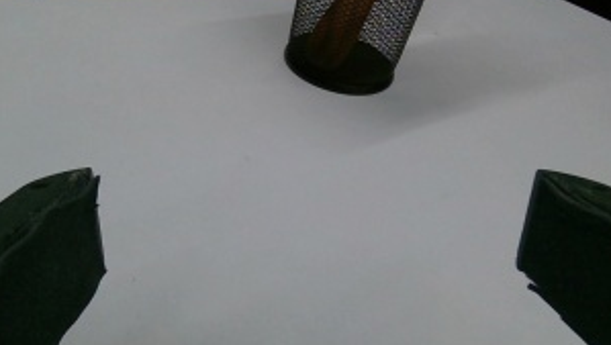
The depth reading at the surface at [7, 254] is 6 cm.
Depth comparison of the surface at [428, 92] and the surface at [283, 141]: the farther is the surface at [428, 92].
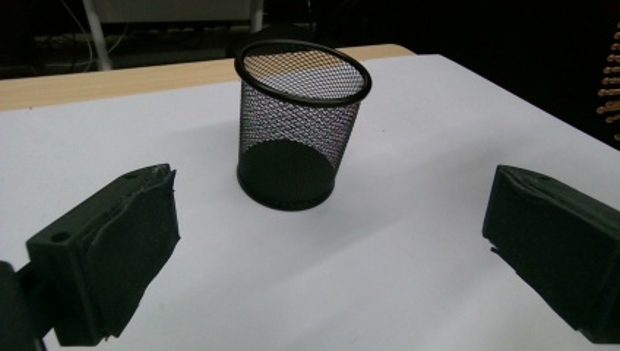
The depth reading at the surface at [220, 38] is 198 cm.
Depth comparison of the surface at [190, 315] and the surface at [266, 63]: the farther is the surface at [266, 63].
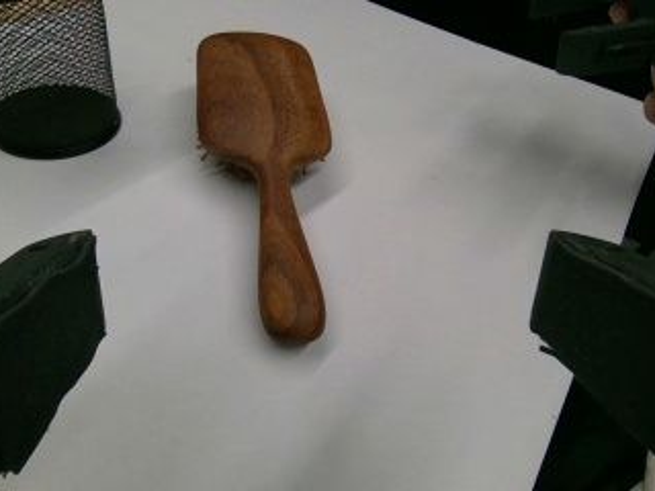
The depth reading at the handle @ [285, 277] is 20 cm.
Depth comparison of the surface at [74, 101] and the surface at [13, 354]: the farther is the surface at [74, 101].
